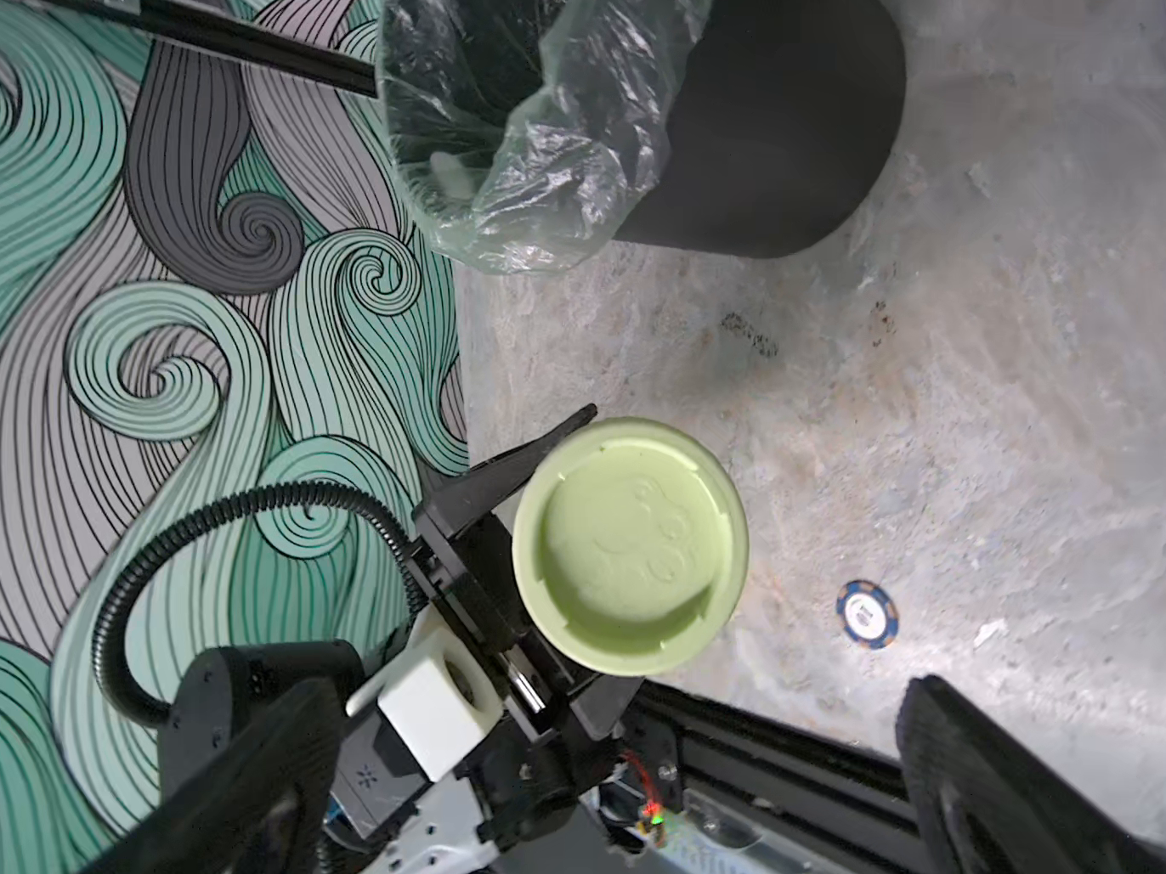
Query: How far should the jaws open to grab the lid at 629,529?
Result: ~7.6 centimetres
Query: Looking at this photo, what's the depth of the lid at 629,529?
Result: ~19.1 centimetres
